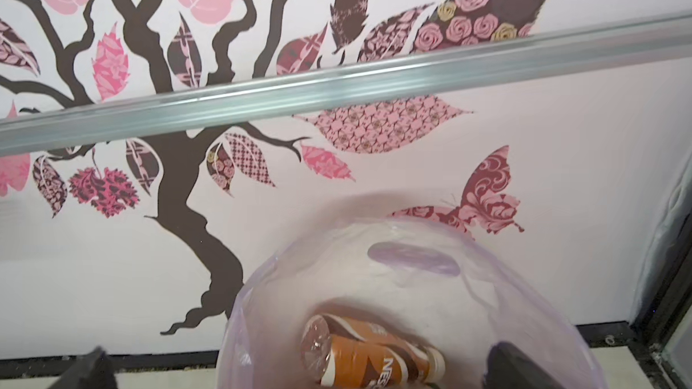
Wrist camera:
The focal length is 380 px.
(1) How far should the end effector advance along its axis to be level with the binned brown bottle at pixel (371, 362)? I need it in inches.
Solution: 6.8 inches
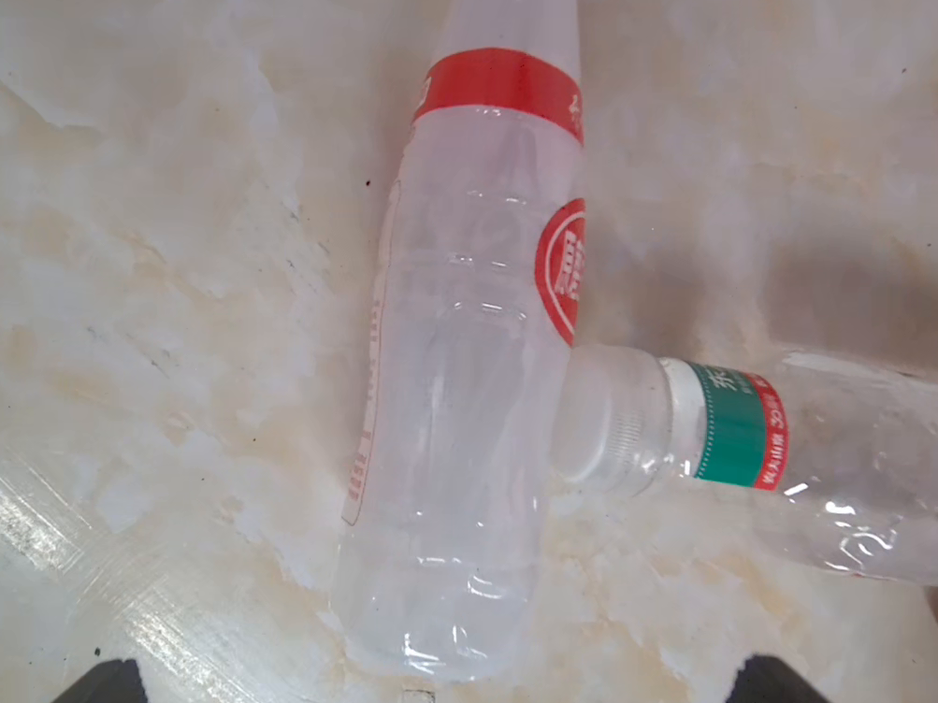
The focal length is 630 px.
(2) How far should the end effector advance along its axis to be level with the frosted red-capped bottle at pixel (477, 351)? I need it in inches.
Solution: 2.9 inches
